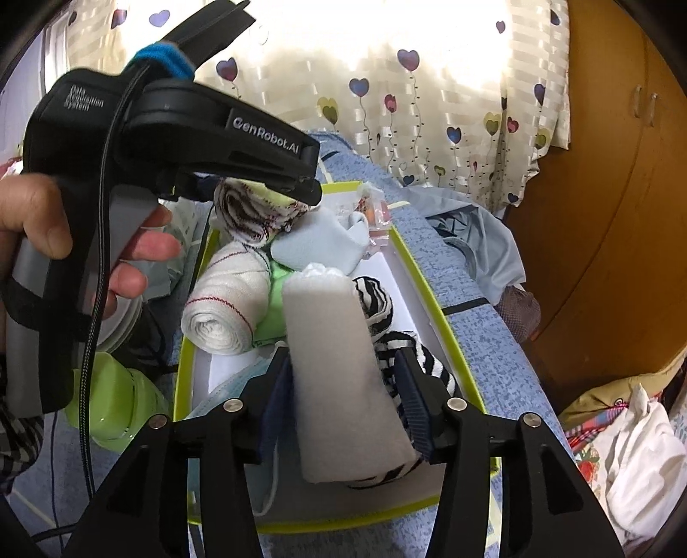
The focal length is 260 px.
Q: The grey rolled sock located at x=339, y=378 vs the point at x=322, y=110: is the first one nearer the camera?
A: yes
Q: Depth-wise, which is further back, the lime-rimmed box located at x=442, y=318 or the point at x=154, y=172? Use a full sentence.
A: Comparing the point at x=154, y=172 and the lime-rimmed box located at x=442, y=318, the more distant object is the lime-rimmed box located at x=442, y=318.
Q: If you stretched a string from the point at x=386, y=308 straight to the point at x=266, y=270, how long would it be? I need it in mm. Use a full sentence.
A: The distance separating the point at x=386, y=308 and the point at x=266, y=270 is roughly 79 millimeters.
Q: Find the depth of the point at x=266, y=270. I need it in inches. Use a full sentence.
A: In this image, the depth of the point at x=266, y=270 is roughly 6.5 inches.
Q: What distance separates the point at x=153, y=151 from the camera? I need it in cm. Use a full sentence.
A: Looking through the camera, the point at x=153, y=151 is about 6.3 centimeters away.
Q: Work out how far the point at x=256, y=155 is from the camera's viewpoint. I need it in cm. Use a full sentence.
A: In this image, the depth of the point at x=256, y=155 is roughly 9.1 centimeters.
